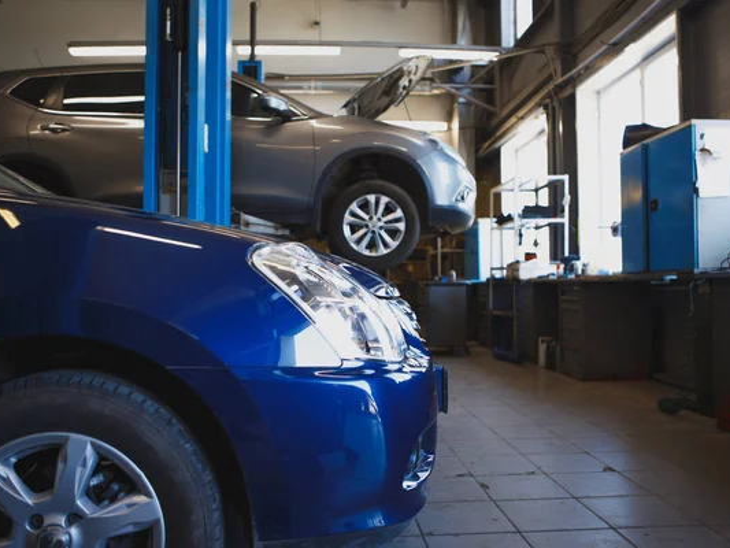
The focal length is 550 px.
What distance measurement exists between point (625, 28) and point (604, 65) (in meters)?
0.74

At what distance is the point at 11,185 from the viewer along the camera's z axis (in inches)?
68.0

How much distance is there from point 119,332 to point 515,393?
400 centimetres

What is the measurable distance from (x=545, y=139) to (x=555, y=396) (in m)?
5.58

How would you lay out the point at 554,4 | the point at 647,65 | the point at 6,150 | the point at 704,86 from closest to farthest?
the point at 6,150 → the point at 704,86 → the point at 647,65 → the point at 554,4

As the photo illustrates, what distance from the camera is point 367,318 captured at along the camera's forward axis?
1276 millimetres

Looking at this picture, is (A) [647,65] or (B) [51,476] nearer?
(B) [51,476]

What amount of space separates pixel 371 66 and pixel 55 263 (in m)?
10.0

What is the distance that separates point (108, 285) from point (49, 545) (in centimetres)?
49

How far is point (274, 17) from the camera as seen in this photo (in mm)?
9708

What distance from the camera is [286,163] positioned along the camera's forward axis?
401 cm

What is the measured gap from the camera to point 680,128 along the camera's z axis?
12.2 ft

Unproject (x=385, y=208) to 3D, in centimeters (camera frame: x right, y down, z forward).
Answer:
(16, -50, 426)

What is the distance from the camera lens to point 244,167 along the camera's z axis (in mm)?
3971

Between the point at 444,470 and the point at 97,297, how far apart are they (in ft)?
6.67

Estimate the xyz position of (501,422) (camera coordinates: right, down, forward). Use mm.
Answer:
(884, 961, 3607)

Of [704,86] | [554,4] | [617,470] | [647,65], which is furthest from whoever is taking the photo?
[554,4]

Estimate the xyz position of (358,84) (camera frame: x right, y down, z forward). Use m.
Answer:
(-0.13, -3.55, 10.38)

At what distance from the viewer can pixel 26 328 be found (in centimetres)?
105

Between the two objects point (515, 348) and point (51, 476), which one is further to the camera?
point (515, 348)

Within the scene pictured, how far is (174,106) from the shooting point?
111 inches

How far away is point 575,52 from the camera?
7.36 meters
